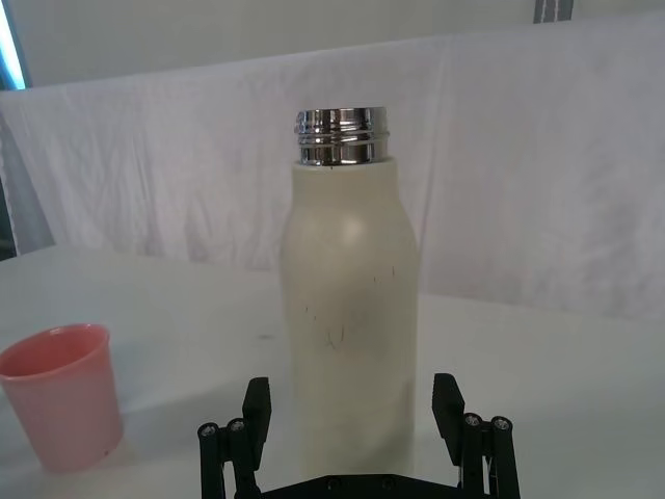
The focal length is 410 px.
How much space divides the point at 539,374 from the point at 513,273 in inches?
7.98

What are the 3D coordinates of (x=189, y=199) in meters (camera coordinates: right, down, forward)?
(-0.260, -0.102, 0.728)

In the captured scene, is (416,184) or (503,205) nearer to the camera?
(503,205)

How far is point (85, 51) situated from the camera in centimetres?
105.5

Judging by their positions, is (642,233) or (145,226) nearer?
(642,233)

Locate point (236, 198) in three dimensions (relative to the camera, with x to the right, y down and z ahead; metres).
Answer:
(-0.165, -0.097, 0.683)

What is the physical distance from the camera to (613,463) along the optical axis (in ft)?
0.859

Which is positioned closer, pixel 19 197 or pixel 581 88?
pixel 581 88

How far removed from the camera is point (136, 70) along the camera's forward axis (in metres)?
1.004

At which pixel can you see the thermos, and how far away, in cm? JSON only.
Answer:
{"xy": [351, 301], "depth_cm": 17.3}

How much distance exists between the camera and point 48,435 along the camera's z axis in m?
0.265

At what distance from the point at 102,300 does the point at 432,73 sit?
526mm

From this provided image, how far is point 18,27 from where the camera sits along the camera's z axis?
3.705 ft

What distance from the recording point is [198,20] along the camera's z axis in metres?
0.889

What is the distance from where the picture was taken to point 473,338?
16.28 inches

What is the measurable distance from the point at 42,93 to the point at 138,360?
0.701 metres

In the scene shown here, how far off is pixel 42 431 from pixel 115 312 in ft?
0.909

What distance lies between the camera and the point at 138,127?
728mm
